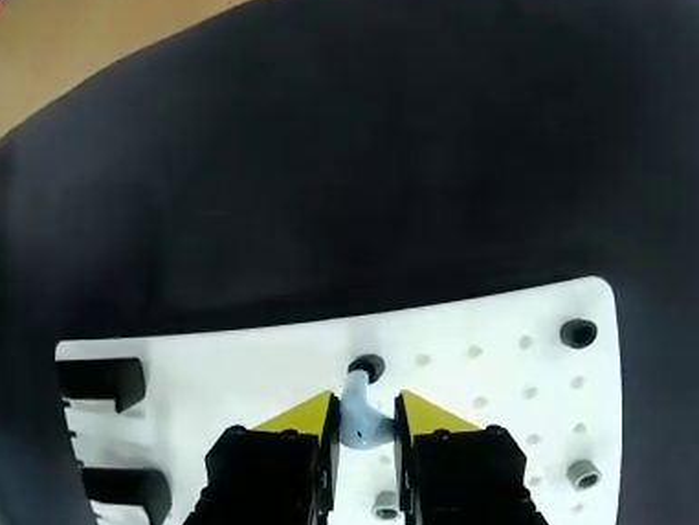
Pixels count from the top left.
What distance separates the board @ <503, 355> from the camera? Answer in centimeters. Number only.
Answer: 13.5
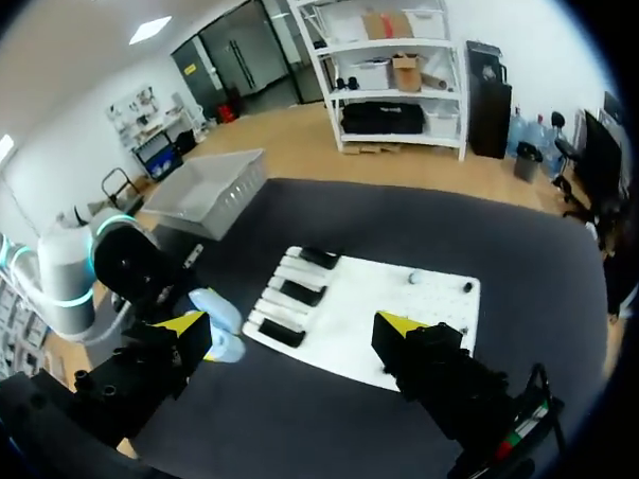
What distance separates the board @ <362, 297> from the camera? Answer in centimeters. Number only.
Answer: 28.2
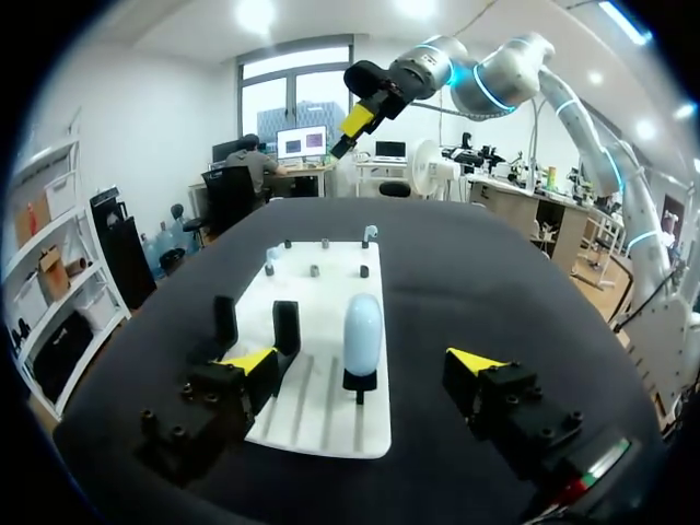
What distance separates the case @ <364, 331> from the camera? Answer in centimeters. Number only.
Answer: 12.6
